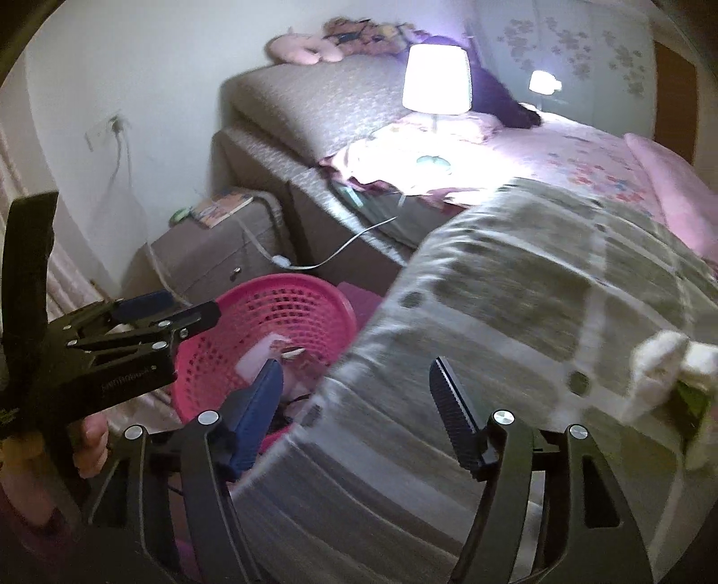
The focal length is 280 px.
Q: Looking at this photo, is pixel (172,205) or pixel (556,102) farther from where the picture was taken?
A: pixel (556,102)
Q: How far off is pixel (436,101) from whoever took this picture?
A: about 0.527 meters
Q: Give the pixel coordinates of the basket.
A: (278,297)
